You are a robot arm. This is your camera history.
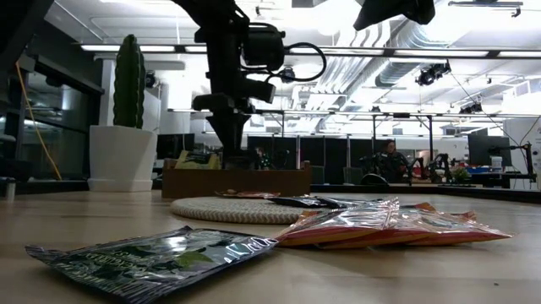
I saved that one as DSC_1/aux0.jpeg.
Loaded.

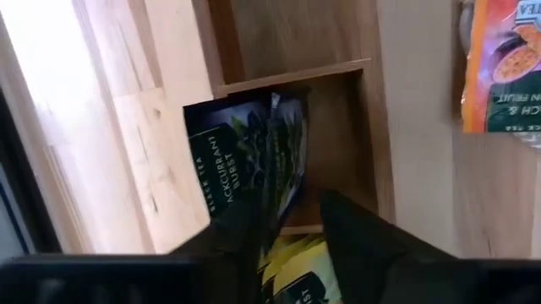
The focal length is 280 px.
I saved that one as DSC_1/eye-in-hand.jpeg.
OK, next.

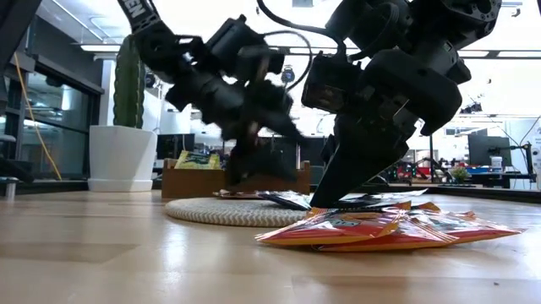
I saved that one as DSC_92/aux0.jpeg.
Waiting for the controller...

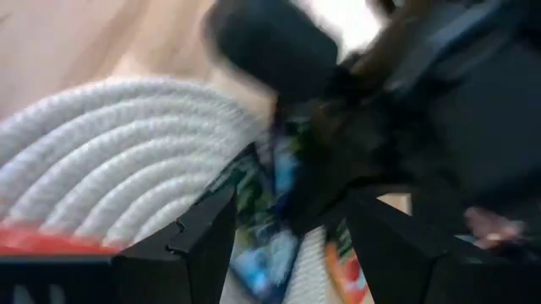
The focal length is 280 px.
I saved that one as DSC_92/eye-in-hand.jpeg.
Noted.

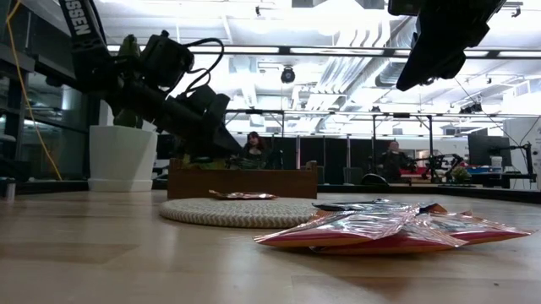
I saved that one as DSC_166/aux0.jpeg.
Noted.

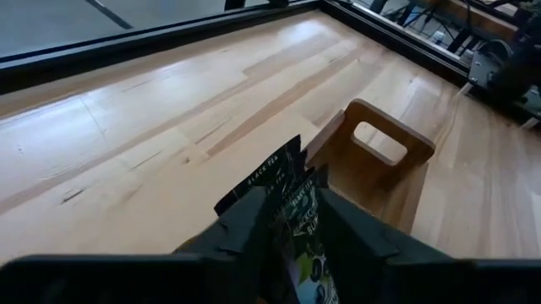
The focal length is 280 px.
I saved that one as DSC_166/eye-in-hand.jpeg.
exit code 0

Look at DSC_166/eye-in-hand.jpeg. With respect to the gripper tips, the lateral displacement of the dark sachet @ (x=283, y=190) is 0.5 cm left.
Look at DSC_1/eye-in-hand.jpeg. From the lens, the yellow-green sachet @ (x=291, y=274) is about 12.8 cm away.
